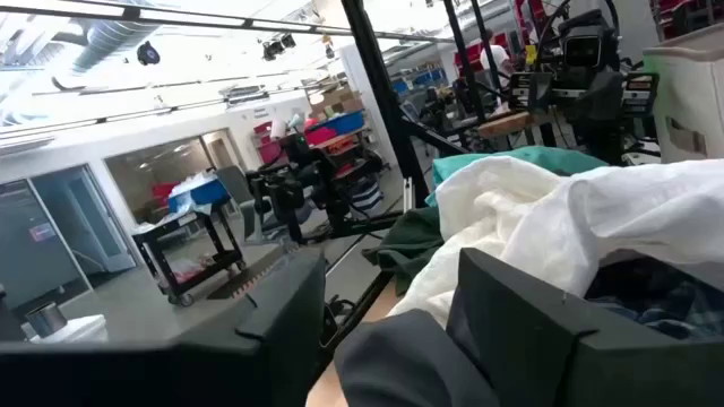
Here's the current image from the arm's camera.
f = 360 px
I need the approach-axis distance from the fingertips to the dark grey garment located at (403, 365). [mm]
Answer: 85 millimeters forward.
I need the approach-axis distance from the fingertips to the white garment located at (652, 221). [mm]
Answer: 97 millimeters forward.
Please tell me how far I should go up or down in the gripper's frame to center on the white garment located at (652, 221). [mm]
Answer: It's 27 millimeters down in the gripper's frame.
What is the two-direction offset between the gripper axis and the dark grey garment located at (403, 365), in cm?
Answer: Go 1.8 centimeters right and 12.3 centimeters down.
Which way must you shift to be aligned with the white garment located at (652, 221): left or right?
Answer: I'm going with right.
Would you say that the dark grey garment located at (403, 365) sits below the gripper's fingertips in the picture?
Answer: Yes.
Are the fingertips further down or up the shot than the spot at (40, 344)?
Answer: The fingertips are further up in the shot.
